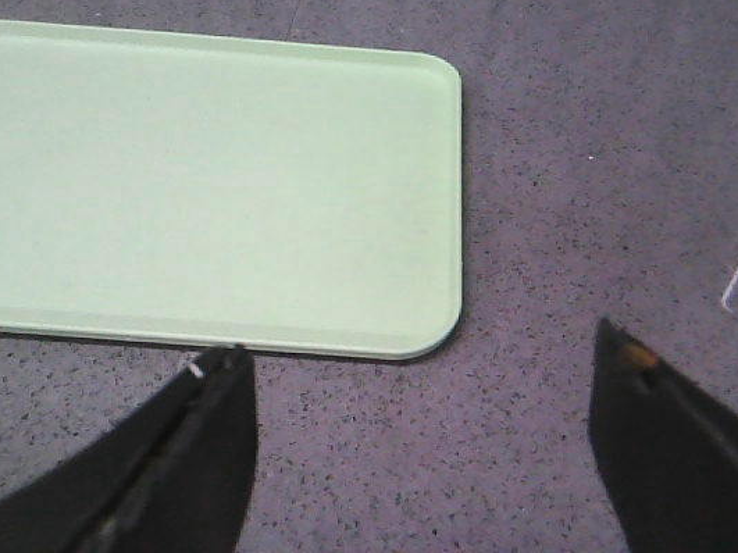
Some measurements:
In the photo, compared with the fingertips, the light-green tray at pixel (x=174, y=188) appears higher.
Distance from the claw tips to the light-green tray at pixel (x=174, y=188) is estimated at 12.9 inches.
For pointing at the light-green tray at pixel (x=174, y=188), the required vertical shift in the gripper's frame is down.
